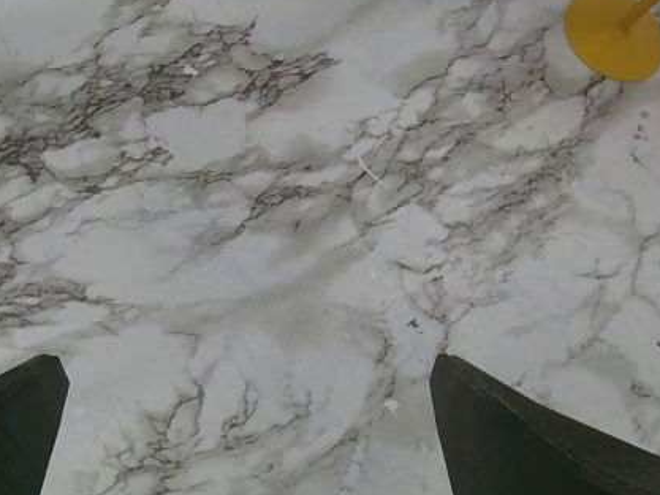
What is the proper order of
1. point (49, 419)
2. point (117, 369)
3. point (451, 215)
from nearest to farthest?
point (49, 419) → point (117, 369) → point (451, 215)

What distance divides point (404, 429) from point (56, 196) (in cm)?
22.2

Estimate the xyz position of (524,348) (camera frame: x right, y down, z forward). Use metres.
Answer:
(0.109, 0.057, 0.356)

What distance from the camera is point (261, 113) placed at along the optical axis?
36.9 cm

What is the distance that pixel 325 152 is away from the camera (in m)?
0.37

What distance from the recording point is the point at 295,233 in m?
0.35

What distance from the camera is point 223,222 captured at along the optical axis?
1.115ft

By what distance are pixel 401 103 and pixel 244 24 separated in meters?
0.11

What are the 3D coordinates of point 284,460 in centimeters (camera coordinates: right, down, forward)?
(-2.3, 10.7, 30.4)

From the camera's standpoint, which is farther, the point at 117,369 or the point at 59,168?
the point at 59,168

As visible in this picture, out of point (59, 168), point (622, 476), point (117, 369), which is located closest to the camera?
point (622, 476)

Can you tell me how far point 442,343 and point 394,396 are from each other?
41 mm

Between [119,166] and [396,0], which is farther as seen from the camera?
[396,0]

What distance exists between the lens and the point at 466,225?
374 mm

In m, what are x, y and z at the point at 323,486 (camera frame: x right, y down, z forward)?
(-0.003, 0.120, 0.304)

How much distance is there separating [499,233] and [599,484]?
312mm

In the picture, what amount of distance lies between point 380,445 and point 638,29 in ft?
1.12

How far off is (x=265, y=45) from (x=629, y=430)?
308 millimetres

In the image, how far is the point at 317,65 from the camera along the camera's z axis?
38.9 cm

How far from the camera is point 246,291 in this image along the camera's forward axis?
329mm

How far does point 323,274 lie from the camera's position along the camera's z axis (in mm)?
343

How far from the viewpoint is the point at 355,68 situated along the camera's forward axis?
394 millimetres
